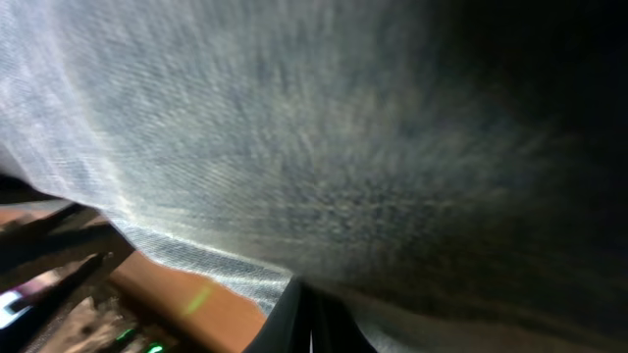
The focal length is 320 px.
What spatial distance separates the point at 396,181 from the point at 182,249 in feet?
0.29

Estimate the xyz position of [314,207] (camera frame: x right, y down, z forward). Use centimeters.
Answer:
(0.1, 0.8, 7.9)

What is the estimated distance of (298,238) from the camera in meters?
0.09

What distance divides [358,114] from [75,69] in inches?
3.68

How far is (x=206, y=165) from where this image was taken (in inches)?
3.42

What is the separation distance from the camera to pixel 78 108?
0.351 ft

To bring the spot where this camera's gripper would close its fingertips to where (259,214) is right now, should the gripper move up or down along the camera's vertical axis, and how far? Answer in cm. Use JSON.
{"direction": "up", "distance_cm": 2.4}

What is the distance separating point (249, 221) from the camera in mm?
91

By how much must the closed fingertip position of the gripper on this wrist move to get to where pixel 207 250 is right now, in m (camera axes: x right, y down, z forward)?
(-0.036, -0.009, 0.016)

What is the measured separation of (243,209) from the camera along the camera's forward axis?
89mm

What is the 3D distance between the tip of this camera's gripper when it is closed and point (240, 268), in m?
0.03

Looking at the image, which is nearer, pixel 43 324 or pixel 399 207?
pixel 399 207

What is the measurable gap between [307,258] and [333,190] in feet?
0.08

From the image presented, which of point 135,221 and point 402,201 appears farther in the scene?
point 135,221

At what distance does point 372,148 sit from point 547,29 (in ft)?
0.11

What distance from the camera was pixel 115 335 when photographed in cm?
35.2

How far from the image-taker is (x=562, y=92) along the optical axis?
47 mm

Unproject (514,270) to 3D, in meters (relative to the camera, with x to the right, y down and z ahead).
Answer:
(0.041, 0.019, 0.064)

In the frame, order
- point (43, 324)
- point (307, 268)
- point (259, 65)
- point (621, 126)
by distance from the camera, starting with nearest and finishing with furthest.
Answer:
point (621, 126), point (259, 65), point (307, 268), point (43, 324)

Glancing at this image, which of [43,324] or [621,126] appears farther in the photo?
[43,324]

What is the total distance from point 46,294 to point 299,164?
0.417 feet

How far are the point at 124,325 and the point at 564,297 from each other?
42.4cm

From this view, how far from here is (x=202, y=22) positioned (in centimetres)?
6.7

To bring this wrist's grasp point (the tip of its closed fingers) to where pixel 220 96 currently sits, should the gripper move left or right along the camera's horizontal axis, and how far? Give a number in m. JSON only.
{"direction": "left", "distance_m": 0.021}

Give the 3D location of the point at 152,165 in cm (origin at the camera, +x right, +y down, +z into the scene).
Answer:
(-4.9, -0.3, 9.8)

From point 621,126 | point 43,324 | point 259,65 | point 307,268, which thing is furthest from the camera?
point 43,324

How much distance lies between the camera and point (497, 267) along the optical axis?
0.213 feet
